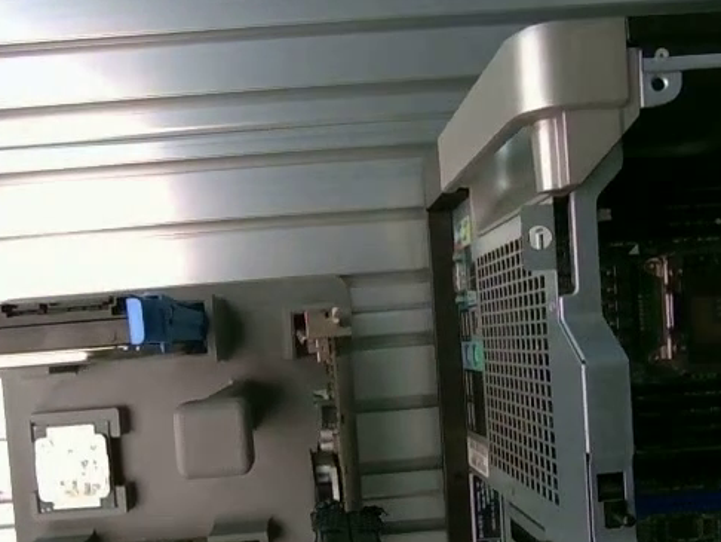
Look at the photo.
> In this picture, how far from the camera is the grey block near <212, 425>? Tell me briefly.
The grey block near <212, 425> sits about 0.224 meters away.
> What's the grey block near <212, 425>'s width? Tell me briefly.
Around 0.030 meters, I'd say.
